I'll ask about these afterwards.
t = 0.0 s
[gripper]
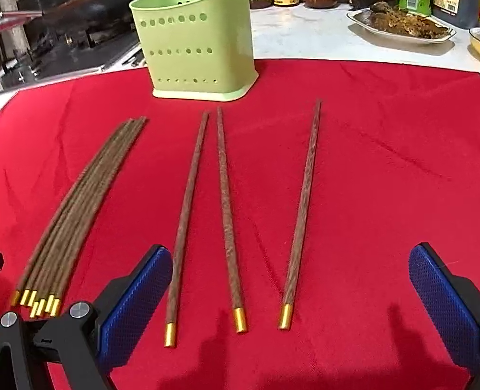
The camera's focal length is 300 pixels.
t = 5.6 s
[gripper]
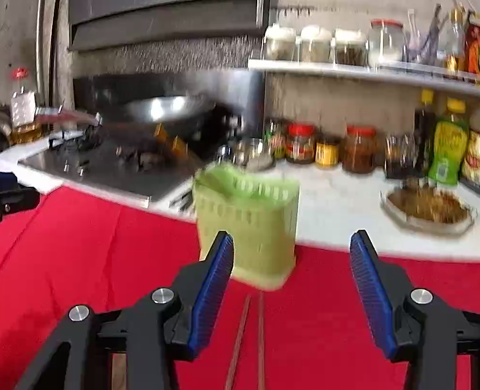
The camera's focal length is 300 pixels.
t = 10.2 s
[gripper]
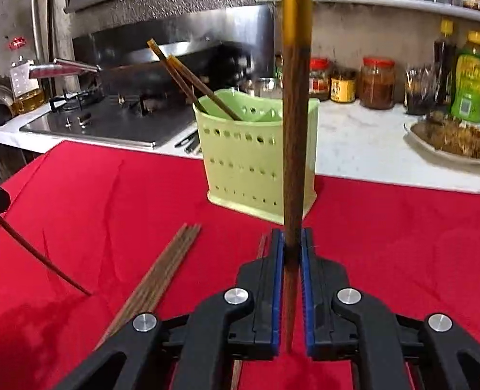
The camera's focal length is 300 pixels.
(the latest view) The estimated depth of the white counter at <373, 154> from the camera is 48 cm.
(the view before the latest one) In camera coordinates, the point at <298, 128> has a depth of 80 cm.
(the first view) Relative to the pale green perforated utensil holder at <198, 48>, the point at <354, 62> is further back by 7 cm.
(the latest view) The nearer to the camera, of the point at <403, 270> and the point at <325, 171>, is the point at <403, 270>.
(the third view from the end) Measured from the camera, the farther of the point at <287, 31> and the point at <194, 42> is the point at <287, 31>.
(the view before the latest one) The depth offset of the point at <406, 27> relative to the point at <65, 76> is -61 cm.
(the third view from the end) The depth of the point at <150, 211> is 25 cm.
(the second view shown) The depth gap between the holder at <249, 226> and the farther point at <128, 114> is 52 cm.
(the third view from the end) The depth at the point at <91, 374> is 5 cm.
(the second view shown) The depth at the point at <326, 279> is 41 cm.
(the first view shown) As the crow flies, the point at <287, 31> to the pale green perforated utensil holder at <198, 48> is 29 cm.
